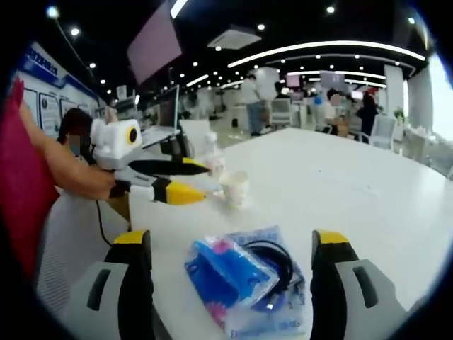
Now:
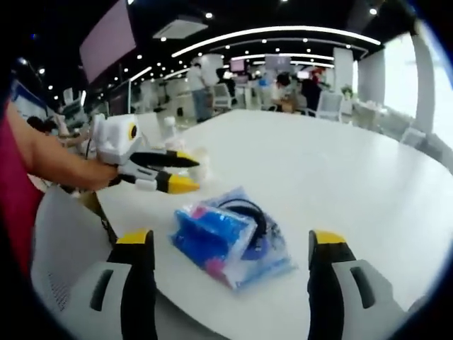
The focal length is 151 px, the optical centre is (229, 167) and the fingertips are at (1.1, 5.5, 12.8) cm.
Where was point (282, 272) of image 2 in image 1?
[286, 334]
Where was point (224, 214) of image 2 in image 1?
[243, 254]
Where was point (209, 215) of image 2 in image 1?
[229, 253]
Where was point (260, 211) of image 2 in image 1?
[289, 257]
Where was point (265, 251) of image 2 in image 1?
[279, 306]
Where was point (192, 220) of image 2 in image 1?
[206, 255]
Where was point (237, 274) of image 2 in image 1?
[237, 323]
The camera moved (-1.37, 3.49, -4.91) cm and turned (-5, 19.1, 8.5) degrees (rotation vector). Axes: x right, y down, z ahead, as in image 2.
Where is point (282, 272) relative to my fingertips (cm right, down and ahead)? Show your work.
In image 1: (286, 334)
Lens distortion: too large to triangulate
Depth ≈ 17.5 cm
Right of the camera ≈ 7.9 cm
Down from the camera ≈ 15.8 cm
Offset = (right, down, depth) − fingertips = (7.9, 15.8, 17.5) − (1.1, 5.5, 12.8) = (6.8, 10.3, 4.7) cm
Would closing now pinch that exact spot? no
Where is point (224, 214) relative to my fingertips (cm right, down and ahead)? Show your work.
In image 1: (243, 254)
Lens distortion: too large to triangulate
Depth ≈ 25.9 cm
Right of the camera ≈ -0.9 cm
Down from the camera ≈ 8.4 cm
Offset = (right, down, depth) − fingertips = (-0.9, 8.4, 25.9) − (1.1, 5.5, 12.8) = (-2.0, 2.9, 13.1) cm
Would closing now pinch that exact spot? no
